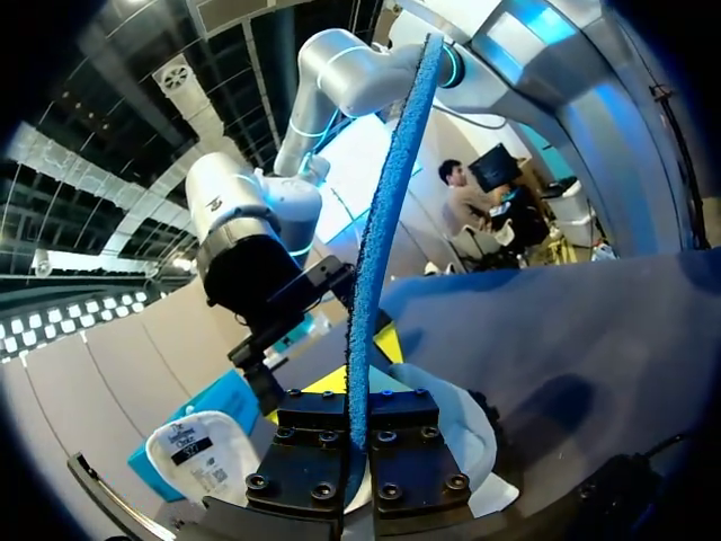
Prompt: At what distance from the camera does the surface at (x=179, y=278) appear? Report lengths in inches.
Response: 228.1

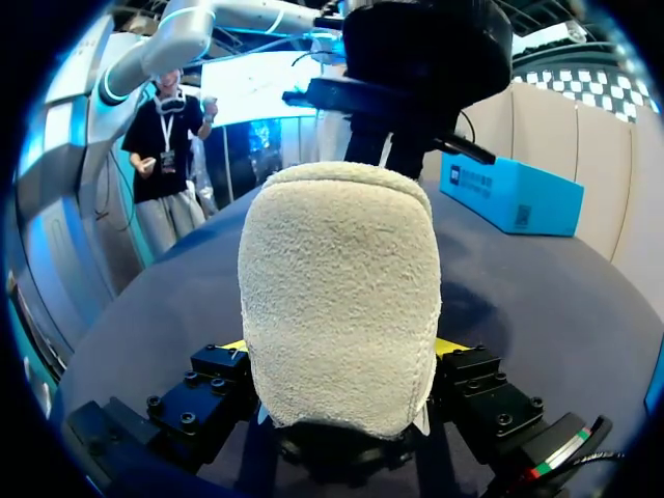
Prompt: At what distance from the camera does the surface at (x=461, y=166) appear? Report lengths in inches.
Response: 19.4

